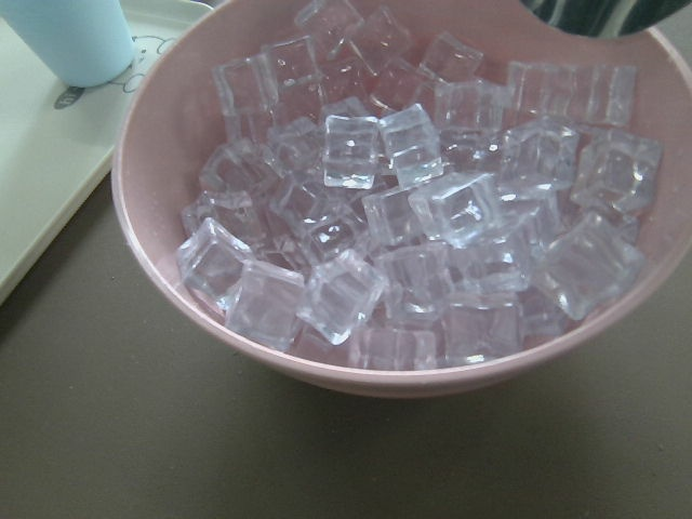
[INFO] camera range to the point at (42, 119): 13 in
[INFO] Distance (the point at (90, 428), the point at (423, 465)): 6 in
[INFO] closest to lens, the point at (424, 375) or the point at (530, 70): the point at (424, 375)
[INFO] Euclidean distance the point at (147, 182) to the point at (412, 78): 5 in
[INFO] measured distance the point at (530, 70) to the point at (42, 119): 12 in
